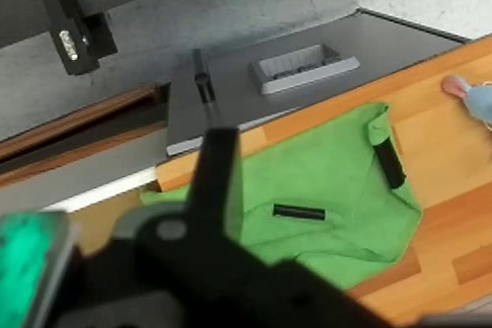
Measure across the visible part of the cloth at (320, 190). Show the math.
Actual span ≈ 14.7 cm
Edges: (296, 136), (360, 280)
Span in pixels = √((360 − 296)² + (280 − 136)²) = 158 px
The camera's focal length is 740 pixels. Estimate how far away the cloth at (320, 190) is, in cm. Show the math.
Depth = focal length × actual span ÷ span in pixels = 740 × 14.7 ÷ 158 = 68.8 cm
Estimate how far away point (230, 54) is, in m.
1.198
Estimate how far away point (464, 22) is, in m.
1.294
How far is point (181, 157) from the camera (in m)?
0.695
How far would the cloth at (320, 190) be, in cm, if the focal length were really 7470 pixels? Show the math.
Depth = focal length × actual span ÷ span in pixels = 7470 × 14.7 ÷ 158 = 695.0 cm
